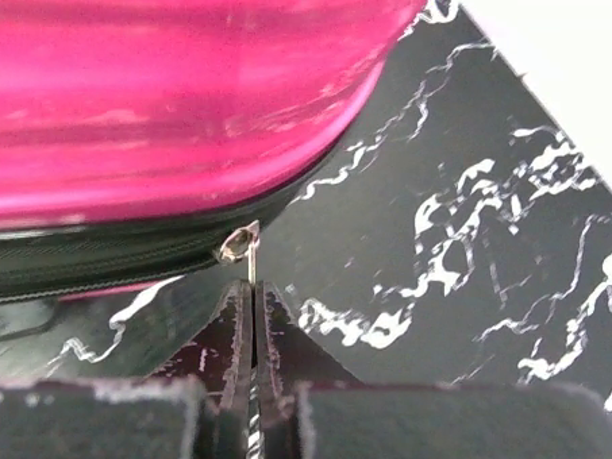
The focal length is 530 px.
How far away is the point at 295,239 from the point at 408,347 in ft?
0.292

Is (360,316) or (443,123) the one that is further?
(443,123)

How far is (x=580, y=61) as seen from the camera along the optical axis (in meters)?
0.352

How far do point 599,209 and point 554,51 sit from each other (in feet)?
0.374

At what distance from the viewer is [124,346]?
247mm

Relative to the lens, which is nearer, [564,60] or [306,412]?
[306,412]

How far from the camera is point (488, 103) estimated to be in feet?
1.206

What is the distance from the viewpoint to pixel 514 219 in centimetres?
35.3

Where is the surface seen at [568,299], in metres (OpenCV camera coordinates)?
(0.169, 0.045, 0.356)

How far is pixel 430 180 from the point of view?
33.5cm

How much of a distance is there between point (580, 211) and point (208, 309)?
0.267 meters

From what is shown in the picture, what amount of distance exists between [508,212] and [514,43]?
0.123m

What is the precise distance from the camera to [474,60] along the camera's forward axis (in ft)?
1.220

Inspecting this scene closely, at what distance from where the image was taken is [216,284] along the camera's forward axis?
0.889ft

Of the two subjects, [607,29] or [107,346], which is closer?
[107,346]

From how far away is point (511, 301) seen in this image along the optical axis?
0.338 metres

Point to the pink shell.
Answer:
(96, 60)

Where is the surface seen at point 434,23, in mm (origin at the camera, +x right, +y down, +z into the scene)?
(87, -140, 366)
